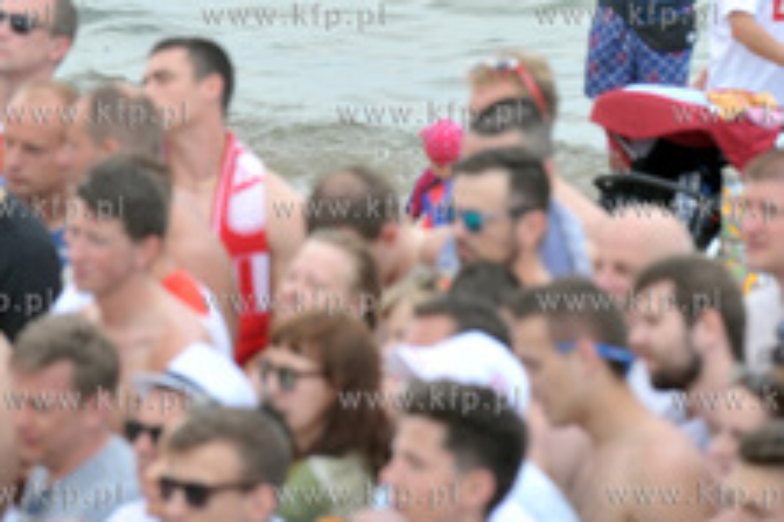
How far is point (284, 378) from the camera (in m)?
15.475
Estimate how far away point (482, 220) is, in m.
15.877
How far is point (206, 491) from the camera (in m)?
12.463
